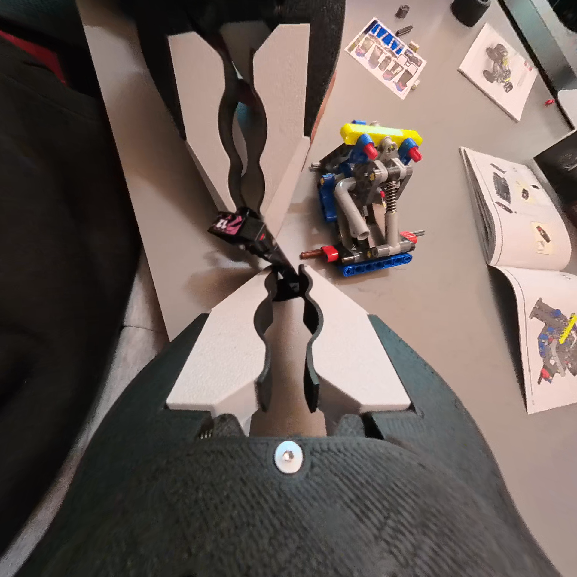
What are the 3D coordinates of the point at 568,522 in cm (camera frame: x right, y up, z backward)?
(21.6, -18.0, -18.6)

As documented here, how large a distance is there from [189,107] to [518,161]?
37.5 cm

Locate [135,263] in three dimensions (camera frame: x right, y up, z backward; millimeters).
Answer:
(-106, 18, -167)

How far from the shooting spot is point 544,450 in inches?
7.76

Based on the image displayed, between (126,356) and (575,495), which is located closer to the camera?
(126,356)

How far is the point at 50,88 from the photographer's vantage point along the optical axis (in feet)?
0.520

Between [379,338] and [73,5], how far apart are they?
36.8 cm

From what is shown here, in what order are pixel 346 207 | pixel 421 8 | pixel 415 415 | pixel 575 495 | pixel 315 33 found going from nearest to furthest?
pixel 415 415 < pixel 315 33 < pixel 346 207 < pixel 575 495 < pixel 421 8

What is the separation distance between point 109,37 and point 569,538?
50.3cm

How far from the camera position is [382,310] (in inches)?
7.32

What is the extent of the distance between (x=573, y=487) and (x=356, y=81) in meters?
0.405

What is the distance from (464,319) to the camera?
0.207 m

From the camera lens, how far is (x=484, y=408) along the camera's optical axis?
19.1 cm

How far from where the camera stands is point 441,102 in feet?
0.904

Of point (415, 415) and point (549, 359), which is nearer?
point (415, 415)

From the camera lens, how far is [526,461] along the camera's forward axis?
0.621 feet

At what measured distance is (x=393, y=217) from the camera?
147 mm
